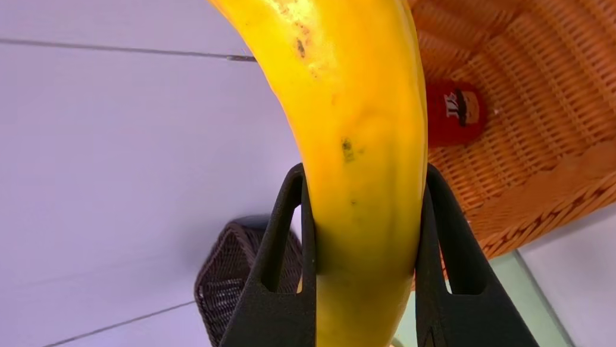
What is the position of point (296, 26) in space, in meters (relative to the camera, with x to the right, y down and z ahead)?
(-0.002, -0.028, 0.074)

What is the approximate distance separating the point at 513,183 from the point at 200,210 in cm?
37.7

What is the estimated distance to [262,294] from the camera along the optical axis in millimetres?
84

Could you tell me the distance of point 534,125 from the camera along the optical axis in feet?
0.986

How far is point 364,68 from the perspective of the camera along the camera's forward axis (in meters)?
0.076

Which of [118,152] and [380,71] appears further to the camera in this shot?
[118,152]

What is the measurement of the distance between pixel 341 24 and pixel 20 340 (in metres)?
0.781

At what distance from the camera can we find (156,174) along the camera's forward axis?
416 millimetres

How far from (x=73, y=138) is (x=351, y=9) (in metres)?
0.335

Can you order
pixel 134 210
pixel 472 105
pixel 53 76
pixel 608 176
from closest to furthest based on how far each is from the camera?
pixel 608 176, pixel 53 76, pixel 472 105, pixel 134 210

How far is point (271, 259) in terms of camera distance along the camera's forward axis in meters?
0.094

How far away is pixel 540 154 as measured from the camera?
299 millimetres

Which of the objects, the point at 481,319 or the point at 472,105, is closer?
the point at 481,319

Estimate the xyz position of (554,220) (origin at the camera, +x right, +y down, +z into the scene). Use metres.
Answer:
(0.148, 0.028, 0.223)

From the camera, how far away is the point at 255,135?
415 mm

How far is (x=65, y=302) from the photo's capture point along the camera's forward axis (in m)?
0.597

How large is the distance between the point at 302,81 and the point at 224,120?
310 mm

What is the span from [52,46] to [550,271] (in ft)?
1.337

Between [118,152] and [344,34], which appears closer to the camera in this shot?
[344,34]

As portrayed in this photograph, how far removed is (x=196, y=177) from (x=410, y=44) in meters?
0.394

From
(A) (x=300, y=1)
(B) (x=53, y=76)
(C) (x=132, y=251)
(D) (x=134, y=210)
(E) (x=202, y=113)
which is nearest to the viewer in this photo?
(A) (x=300, y=1)

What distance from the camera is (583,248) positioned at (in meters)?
0.286

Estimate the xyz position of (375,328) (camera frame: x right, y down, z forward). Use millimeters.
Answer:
(21, 48, 116)
